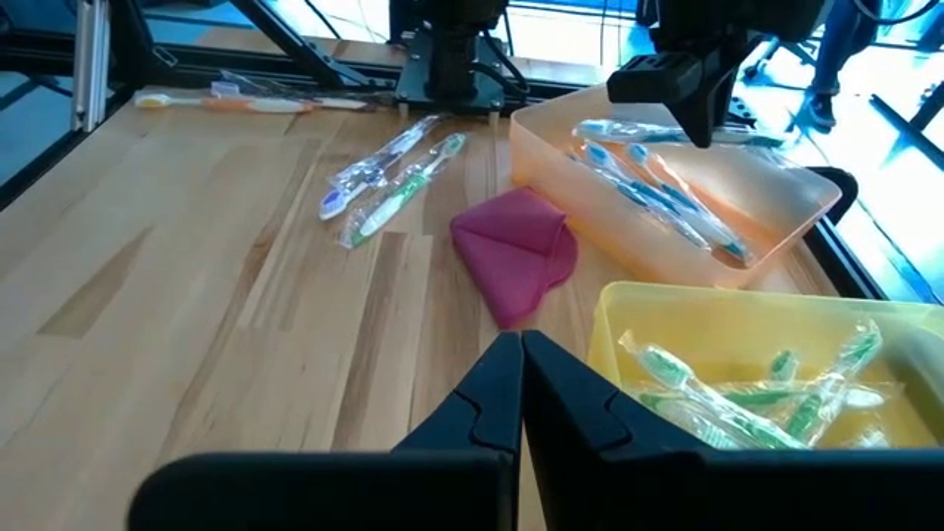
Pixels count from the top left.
Quick one: is the magenta cloth under 200 mm wide?
yes
From the camera's point of view, is the orange bin at (764,193) or the magenta cloth farther away? Tell me briefly.
The orange bin, it's more distant.
